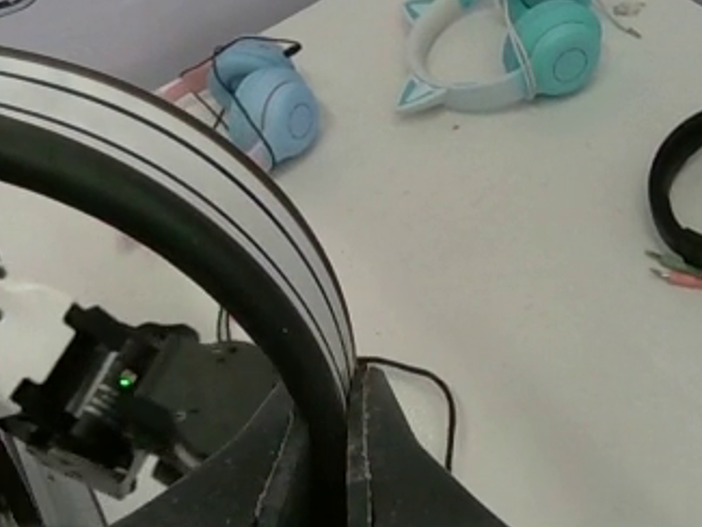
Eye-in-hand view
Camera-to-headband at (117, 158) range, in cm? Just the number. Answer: 9.9
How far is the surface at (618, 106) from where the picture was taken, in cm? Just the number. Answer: 75.7
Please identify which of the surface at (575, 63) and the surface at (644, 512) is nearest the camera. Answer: surface at (644, 512)
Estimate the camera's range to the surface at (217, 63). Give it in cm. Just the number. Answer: 80.7
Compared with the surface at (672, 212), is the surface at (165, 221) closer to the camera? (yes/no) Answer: yes
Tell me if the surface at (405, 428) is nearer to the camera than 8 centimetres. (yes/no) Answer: no
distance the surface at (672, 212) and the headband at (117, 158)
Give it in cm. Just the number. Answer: 60.7
